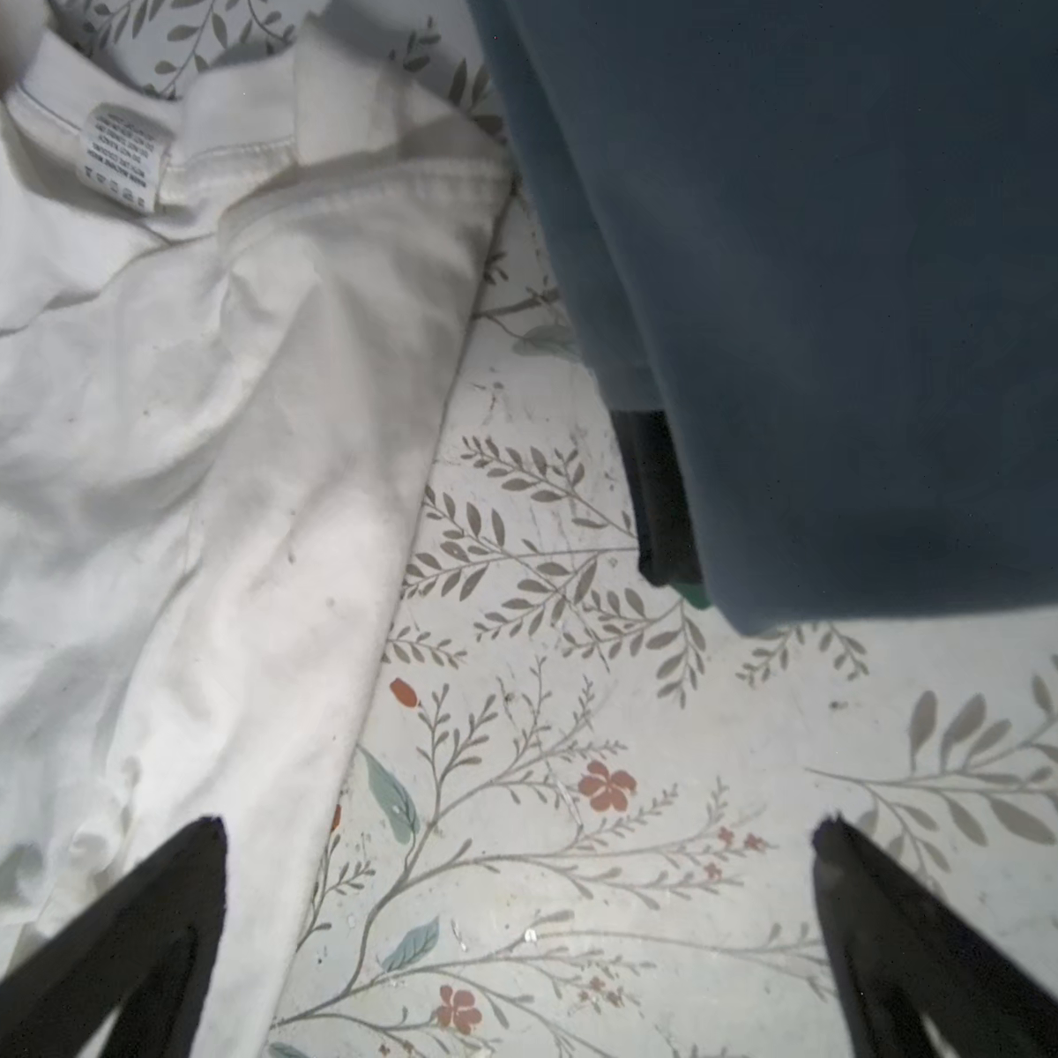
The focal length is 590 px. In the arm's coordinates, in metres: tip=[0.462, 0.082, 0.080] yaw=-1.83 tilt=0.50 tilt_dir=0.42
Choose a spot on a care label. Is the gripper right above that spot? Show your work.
Care label: pixel (124, 145)
Spot straight below the gripper: (599, 694)
Offset right in the picture: about -0.144 m
Offset up in the picture: about 0.148 m
Picture right, in the arm's axes = (cos(yaw), sin(yaw)) = (cos(-1.83), sin(-1.83)) = (-0.256, -0.967)
Picture up, in the arm's axes = (-sin(yaw), cos(yaw)) = (0.967, -0.256)
Move = offset right * picture right + offset up * picture up = -0.144 * (-0.256, -0.967) + 0.148 * (0.967, -0.256) = (0.180, 0.101) m
Target = tip + move = (0.462, 0.082) + (0.180, 0.101) = (0.642, 0.183) m
Distance to move = sqrt(0.180^2 + 0.101^2) = 0.206 m
Lined up (within 0.02 m)? 0.206 >= 0.02, so no
